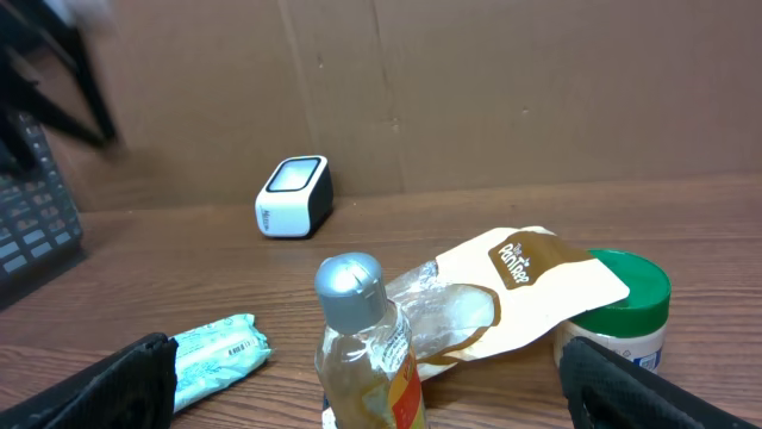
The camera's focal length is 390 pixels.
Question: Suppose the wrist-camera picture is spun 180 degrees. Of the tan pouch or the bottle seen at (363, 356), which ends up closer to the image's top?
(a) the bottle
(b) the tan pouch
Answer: a

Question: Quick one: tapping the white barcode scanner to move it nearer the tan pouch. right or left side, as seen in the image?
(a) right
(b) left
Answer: b

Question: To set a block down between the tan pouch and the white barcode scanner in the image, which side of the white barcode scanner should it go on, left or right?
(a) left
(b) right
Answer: b

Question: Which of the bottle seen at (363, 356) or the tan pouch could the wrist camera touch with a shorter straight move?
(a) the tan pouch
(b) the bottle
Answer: b

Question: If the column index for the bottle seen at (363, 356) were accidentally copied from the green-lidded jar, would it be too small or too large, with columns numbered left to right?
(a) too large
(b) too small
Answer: a

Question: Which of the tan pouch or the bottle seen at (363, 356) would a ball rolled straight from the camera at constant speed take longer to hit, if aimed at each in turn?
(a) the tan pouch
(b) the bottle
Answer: a

